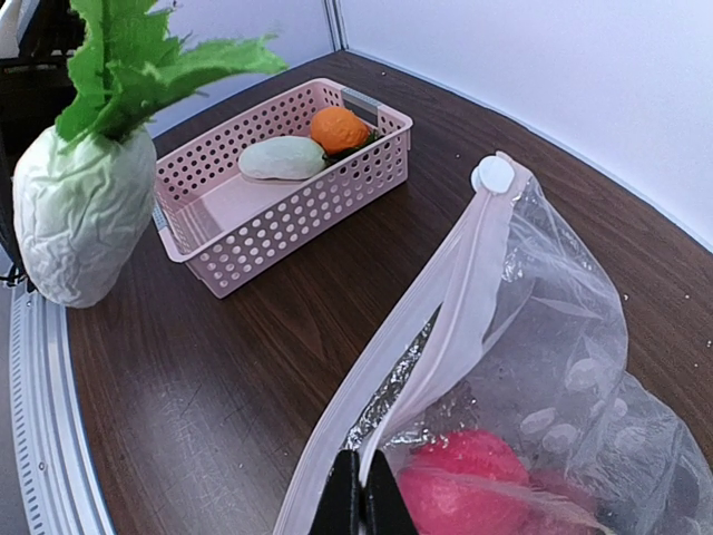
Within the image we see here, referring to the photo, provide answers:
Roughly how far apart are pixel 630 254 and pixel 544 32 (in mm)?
319

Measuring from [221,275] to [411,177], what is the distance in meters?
0.259

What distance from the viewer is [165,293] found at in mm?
406

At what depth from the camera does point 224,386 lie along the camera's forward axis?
326 mm

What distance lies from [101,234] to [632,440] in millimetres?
360

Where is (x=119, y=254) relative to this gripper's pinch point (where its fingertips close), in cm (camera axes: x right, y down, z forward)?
(-8.1, -5.8, 1.4)

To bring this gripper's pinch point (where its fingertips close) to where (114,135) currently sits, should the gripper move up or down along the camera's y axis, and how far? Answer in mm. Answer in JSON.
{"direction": "up", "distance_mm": 89}

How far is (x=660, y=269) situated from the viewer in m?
0.332

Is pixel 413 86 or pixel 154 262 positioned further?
pixel 413 86

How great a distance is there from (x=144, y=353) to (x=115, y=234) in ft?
1.062

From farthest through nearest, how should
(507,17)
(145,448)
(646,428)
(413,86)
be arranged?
(413,86) > (507,17) > (145,448) > (646,428)

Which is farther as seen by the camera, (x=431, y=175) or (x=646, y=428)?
(x=431, y=175)

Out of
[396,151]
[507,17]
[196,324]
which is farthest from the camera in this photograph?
[507,17]

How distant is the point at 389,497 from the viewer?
6.8 cm

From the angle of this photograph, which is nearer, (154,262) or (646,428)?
(646,428)

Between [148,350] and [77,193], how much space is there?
336 mm

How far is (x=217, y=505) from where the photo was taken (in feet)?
0.842

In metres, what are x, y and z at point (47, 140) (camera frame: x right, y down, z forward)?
(-0.092, -0.036, 0.079)

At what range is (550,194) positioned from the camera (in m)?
0.420

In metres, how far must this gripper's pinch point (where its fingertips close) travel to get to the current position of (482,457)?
0.109

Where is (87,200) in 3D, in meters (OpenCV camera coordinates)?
(-0.077, -0.018, 0.086)

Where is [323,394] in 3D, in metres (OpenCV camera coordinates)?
(-0.033, 0.110, 0.311)

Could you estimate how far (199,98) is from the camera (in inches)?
27.40

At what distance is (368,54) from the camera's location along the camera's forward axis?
76.1 centimetres

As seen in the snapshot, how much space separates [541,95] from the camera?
479mm

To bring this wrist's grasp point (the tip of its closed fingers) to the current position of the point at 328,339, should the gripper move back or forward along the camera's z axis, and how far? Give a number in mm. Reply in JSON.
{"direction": "forward", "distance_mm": 253}

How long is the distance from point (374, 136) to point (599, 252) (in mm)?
306
